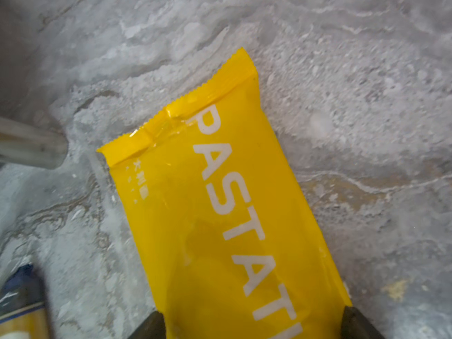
depth of the yellow PASTATIME bag at x=250, y=295 ... 0.099 meters
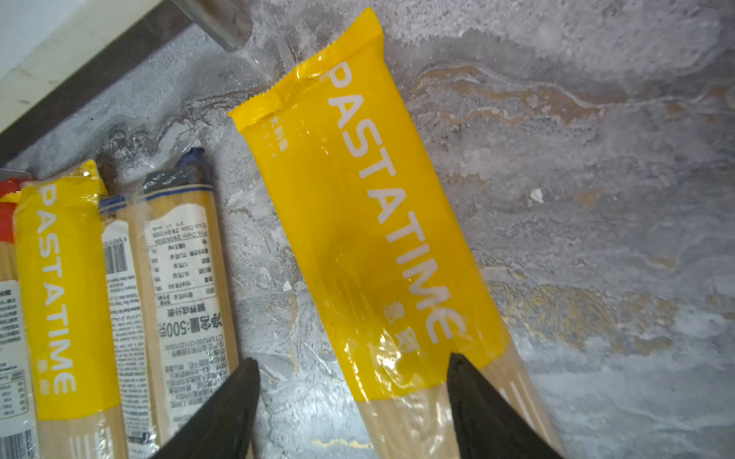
depth of the yellow PASTATIME bag at x=57, y=228 ... 0.171 meters
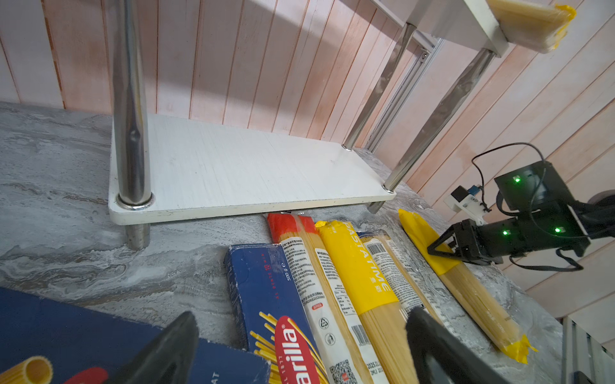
depth of the wide Barilla box at x=267, y=308 ... 0.217 meters
